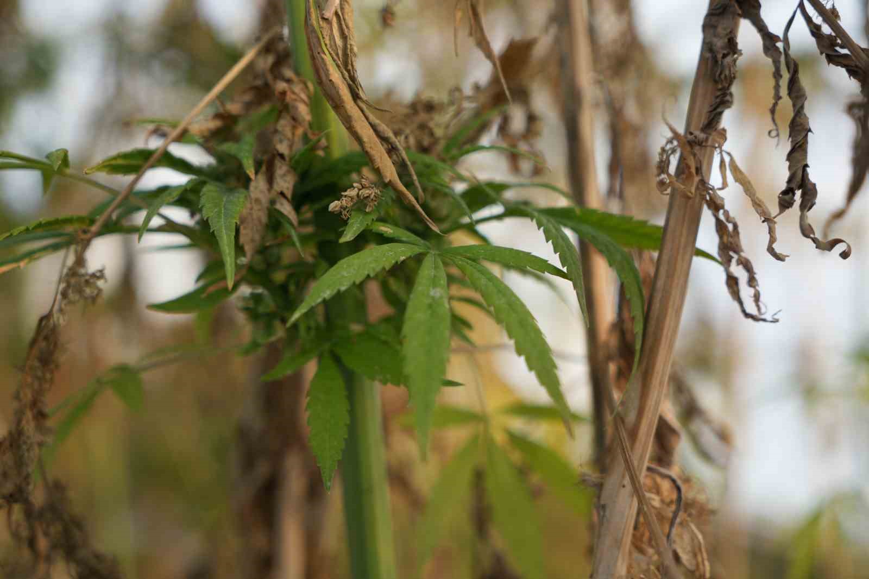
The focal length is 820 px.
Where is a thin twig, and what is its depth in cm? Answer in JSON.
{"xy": [173, 138], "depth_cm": 31.5}
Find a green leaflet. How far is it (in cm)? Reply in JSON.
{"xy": [426, 341], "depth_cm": 22.8}
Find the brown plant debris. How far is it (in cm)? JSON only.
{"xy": [801, 155], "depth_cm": 28.7}
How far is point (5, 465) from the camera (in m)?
0.326
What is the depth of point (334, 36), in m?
0.270
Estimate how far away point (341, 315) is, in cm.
33.7
